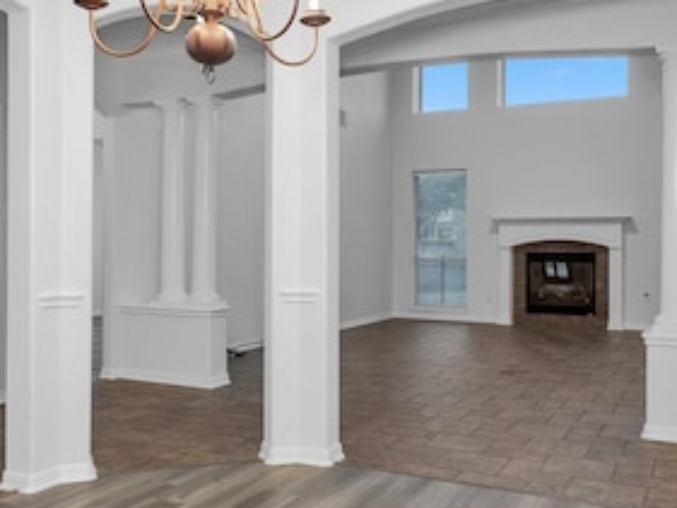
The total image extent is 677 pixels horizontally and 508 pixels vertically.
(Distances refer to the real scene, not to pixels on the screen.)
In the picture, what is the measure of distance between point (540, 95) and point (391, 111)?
2246mm

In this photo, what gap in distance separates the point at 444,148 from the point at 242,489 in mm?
8323

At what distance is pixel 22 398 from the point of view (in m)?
3.40

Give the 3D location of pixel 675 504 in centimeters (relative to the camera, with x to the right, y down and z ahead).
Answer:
(146, 108, 319)

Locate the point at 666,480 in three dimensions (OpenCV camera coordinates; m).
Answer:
(1.56, 1.08, 3.52)

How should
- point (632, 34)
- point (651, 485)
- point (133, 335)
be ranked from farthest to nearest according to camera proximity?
point (133, 335) → point (632, 34) → point (651, 485)

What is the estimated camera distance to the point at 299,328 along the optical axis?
386 cm

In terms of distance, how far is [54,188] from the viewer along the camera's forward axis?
3.49 metres

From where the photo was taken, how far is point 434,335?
9.12m

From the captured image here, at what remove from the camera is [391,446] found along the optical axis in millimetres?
4124

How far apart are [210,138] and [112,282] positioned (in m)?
1.53

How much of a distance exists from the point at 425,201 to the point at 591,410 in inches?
262

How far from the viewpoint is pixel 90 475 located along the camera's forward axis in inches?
138

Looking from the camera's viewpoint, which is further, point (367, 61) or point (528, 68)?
point (528, 68)

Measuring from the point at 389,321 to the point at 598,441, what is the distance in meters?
6.59

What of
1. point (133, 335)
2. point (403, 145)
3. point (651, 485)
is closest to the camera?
point (651, 485)

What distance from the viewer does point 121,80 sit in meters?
6.22

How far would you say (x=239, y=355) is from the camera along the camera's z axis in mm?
7678

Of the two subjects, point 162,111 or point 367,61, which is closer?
point 367,61

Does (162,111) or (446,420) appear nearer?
(446,420)

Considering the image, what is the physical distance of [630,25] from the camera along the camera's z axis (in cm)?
450

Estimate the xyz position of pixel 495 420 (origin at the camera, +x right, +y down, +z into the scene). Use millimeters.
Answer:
(1008, 1069, 4753)

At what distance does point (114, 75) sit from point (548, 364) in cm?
467
